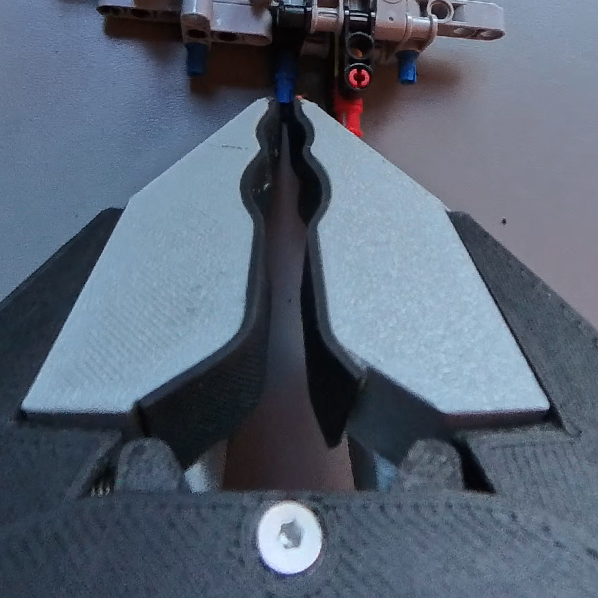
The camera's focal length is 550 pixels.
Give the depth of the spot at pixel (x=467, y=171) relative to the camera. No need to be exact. ~15 cm
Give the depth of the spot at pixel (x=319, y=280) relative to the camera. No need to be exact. ~8 cm
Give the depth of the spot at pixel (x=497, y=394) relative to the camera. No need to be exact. ~7 cm
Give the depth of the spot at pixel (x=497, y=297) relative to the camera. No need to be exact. ~8 cm
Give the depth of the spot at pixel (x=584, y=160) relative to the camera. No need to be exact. ~16 cm
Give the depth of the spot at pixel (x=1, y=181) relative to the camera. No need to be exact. ~14 cm
